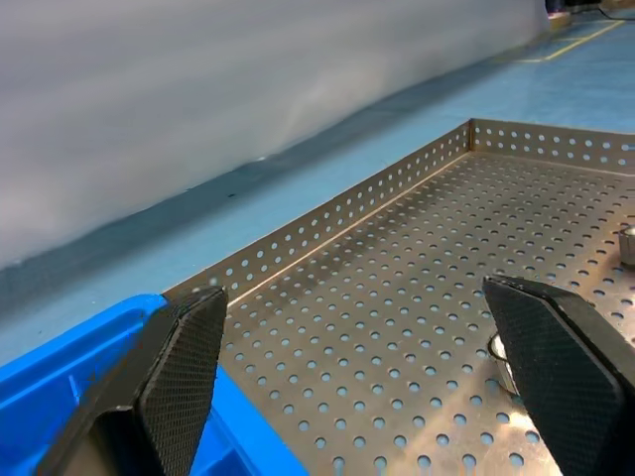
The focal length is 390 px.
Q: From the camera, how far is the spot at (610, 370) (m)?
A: 0.062 m
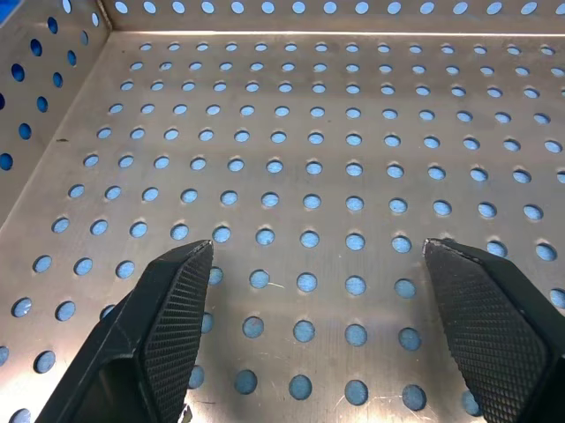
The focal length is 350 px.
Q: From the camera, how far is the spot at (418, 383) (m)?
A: 0.098 m
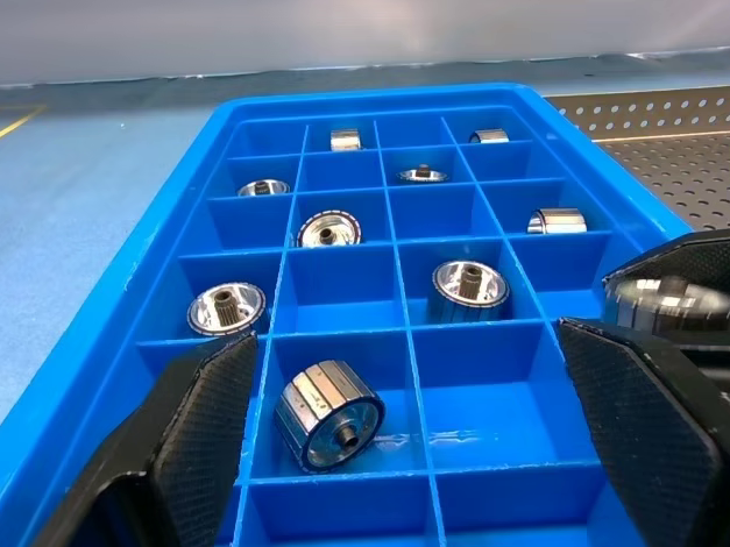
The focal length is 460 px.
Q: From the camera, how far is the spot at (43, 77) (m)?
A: 0.603 m
